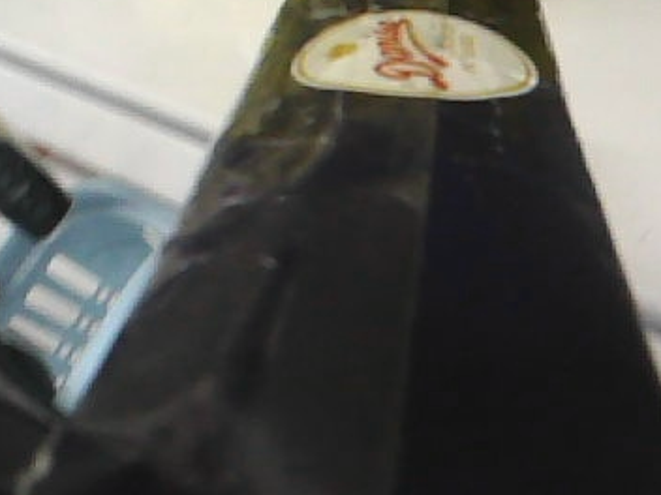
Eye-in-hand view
In the real scene, the spot at (389,345) and the spot at (318,210) are separated by 19 mm, point to point.
The spot at (226,434) is at a depth of 62 mm.
From where the picture was taken, the spot at (660,214) is about 269 mm away.
The segment joining the spot at (504,119) and the spot at (639,244) has a length of 178 mm.
The camera is separated from the spot at (504,119) by 100 mm.
Looking through the camera, the spot at (318,210) is about 85 mm away.
